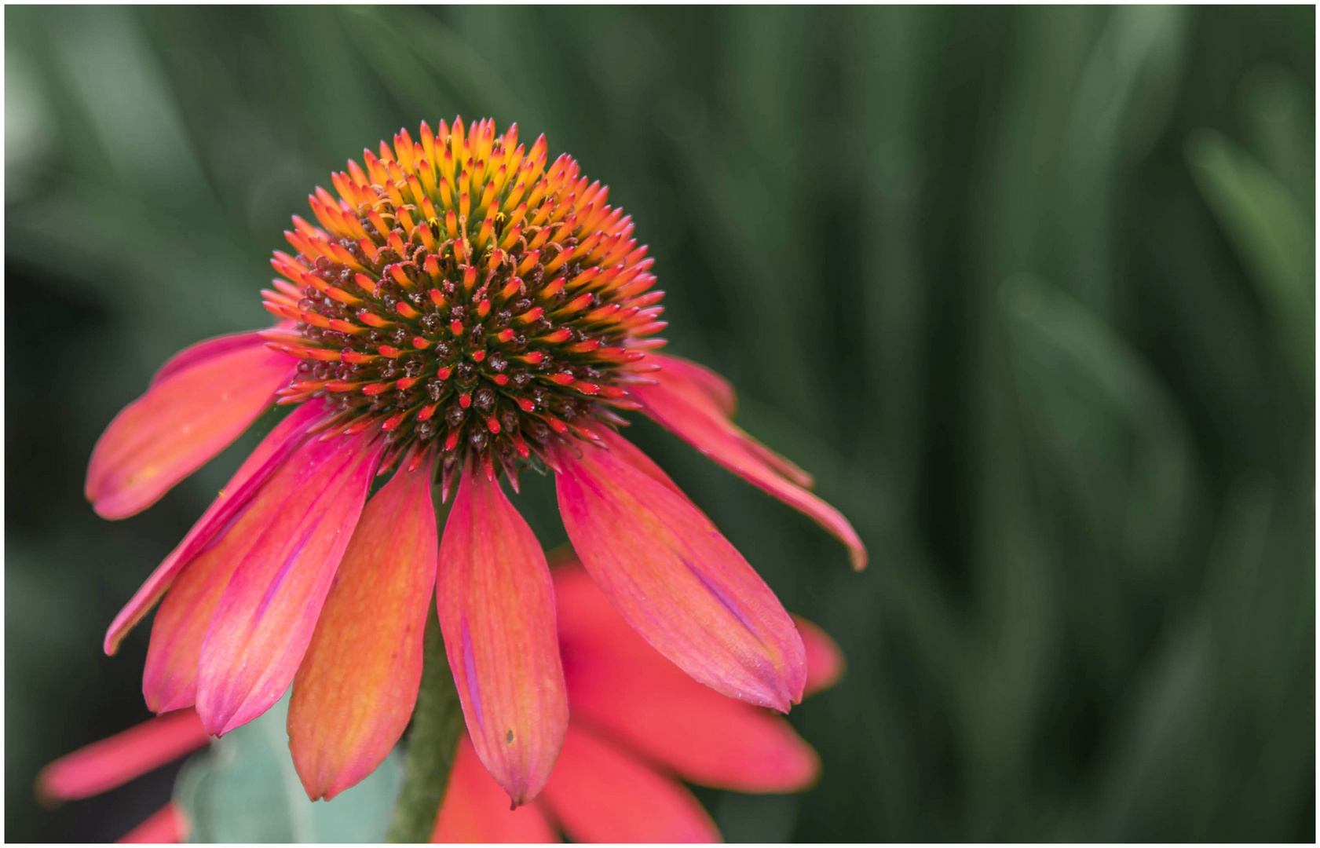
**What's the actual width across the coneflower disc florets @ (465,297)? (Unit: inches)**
Looks like 1.4 inches.

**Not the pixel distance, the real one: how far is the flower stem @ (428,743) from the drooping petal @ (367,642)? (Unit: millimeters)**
Approximately 12 millimeters.

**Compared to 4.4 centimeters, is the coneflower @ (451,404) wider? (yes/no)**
yes

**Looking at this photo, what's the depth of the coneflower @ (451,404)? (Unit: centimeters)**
About 12.9 centimeters from the camera.

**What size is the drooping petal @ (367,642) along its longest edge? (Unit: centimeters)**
Estimated 2.9 centimeters.

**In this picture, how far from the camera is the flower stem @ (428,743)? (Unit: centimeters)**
12.2 centimeters from the camera.

